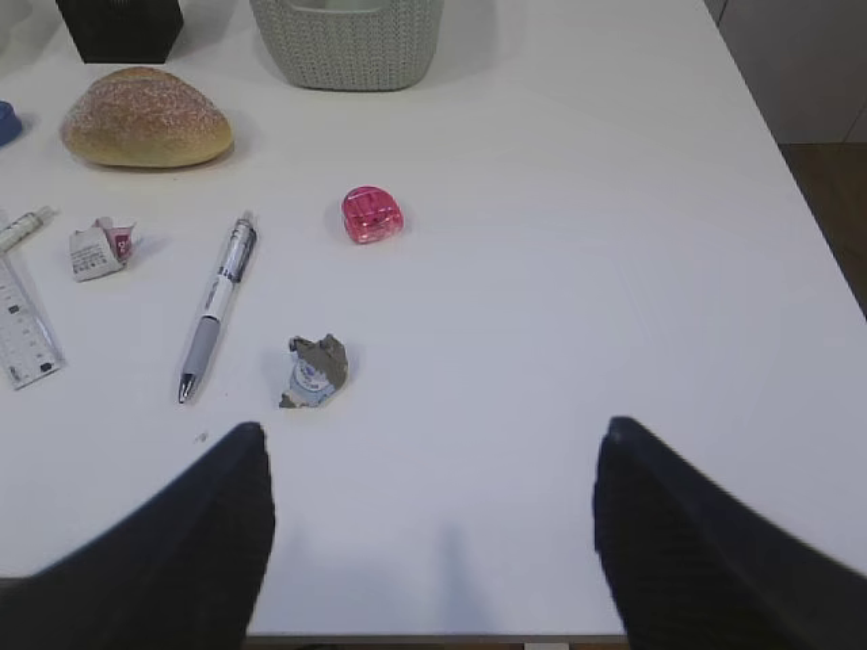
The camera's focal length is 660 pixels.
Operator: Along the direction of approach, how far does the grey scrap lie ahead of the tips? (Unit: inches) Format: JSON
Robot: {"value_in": 8.6}
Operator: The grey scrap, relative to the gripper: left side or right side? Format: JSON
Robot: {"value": "left"}
